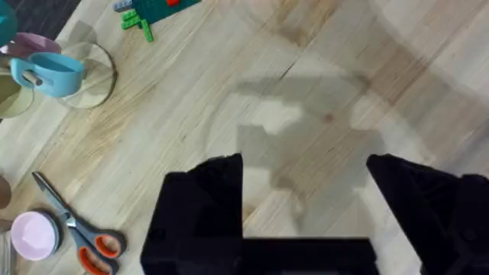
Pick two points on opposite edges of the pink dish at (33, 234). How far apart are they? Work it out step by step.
True size: about 7.8 cm
Endpoints: (33, 211), (33, 260)
Apparent size = 260 - 211 = 49 px
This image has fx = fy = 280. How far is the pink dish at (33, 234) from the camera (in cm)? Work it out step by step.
Depth = focal length * true size / apparent size = 280 * 7.8 / 49 = 44.6 cm
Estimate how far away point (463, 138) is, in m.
0.347
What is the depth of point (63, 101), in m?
0.441
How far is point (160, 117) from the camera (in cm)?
41.4
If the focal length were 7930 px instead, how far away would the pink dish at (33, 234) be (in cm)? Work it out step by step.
Depth = focal length * true size / apparent size = 7930 * 7.8 / 49 = 1262.3 cm
